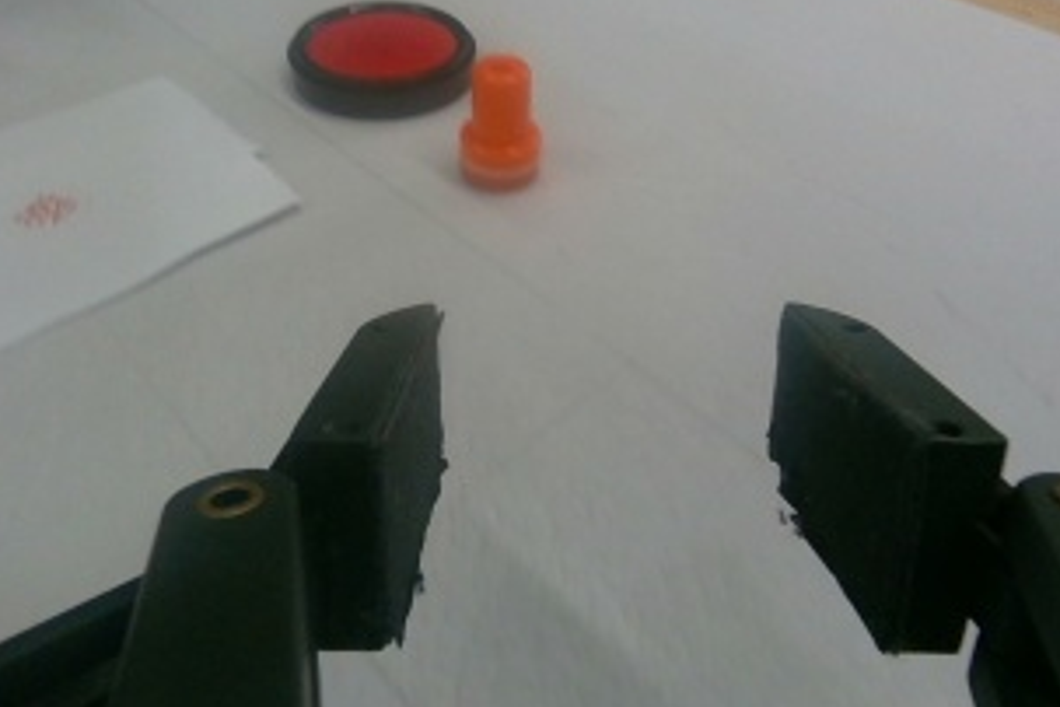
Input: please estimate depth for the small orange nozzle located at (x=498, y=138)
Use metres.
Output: Its depth is about 0.233 metres.
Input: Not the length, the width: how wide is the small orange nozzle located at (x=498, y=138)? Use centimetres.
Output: I'd say 1.8 centimetres.
